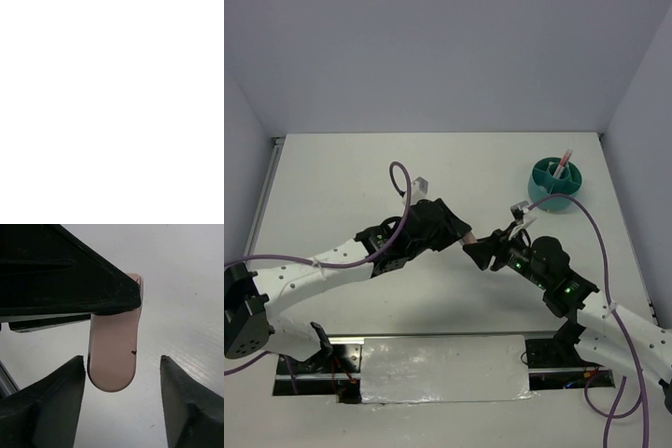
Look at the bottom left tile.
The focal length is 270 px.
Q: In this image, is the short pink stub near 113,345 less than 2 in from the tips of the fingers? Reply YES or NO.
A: YES.
